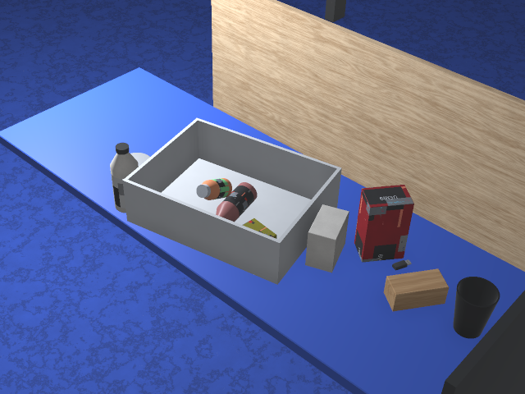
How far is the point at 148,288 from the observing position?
2.476m

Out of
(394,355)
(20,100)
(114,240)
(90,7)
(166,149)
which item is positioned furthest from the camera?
(90,7)

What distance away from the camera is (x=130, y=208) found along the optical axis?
5.628 ft

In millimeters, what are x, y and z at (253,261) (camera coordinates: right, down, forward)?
(-18, 137, 1598)

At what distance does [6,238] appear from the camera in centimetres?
264.7

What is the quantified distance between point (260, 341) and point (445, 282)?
90.0 cm

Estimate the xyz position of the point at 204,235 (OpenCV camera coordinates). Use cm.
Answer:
(-12.6, 8.5, 163.4)

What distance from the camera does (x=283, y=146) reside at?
1999 mm

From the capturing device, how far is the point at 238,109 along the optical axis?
8.532ft

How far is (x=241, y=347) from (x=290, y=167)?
73.9cm

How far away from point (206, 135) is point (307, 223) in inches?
15.82

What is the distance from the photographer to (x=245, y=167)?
187.6 cm

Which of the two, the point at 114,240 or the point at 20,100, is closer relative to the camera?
the point at 114,240

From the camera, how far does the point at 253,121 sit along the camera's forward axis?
8.436ft

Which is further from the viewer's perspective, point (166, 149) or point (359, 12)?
point (359, 12)

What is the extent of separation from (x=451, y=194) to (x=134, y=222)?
921mm

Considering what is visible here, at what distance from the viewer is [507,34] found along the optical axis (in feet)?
13.075
